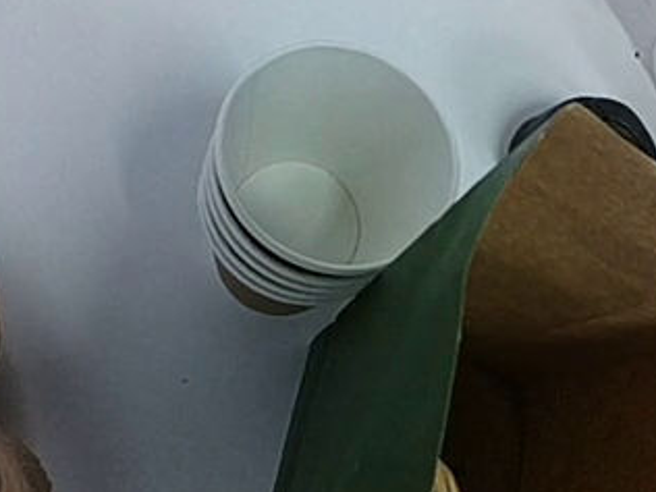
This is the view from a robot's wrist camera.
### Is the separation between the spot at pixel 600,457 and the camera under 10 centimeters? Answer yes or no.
No

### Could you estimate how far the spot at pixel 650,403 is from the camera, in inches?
Around 9.4 inches

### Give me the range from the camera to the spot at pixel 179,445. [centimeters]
Around 33.8 centimeters

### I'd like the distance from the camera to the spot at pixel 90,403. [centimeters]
Around 33.5 centimeters

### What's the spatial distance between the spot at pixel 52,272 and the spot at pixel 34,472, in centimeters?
Around 11.6 centimeters

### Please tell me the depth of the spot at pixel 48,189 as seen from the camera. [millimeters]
Around 362 millimeters

